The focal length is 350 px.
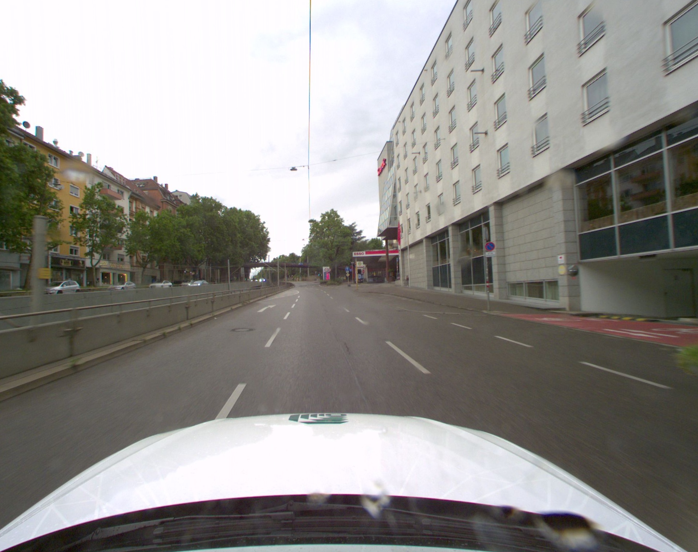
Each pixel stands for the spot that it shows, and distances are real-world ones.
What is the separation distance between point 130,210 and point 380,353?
6767cm

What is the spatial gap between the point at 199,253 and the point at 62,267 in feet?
81.1

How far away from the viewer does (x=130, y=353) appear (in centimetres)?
722

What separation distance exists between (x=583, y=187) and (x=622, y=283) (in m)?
4.47

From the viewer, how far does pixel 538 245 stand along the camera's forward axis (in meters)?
19.2

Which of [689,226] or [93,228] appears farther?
[93,228]

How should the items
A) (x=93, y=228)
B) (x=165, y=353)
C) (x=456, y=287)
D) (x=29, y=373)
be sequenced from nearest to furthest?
(x=29, y=373)
(x=165, y=353)
(x=456, y=287)
(x=93, y=228)

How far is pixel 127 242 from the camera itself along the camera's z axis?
1979 inches

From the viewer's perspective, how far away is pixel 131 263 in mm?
59803

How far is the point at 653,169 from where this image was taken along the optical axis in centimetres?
1579

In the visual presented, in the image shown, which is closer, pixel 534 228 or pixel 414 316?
pixel 414 316

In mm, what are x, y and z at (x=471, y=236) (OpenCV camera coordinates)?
(8676, -2805, 26649)

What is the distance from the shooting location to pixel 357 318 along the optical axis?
1411 centimetres

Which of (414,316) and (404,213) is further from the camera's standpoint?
(404,213)

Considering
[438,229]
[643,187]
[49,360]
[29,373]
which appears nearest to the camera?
[29,373]

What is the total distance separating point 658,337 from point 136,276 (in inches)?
2715

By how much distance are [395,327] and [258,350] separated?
5.20 metres

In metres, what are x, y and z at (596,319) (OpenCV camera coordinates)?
(8.13, 1.44, 12.68)

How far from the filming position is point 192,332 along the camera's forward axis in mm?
10260

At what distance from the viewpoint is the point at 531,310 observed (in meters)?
16.5

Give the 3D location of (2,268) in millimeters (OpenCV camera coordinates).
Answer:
(-36576, -732, 33667)

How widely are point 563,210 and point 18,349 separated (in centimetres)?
1897

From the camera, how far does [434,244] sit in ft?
115
